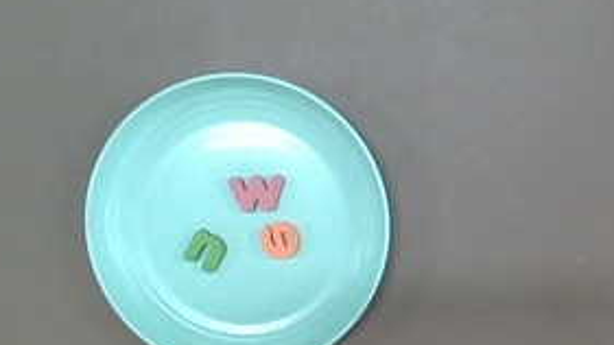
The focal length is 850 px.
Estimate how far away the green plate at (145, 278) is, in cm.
55.6
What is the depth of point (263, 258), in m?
0.574
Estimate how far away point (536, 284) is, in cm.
58.0
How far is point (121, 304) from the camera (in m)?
0.561
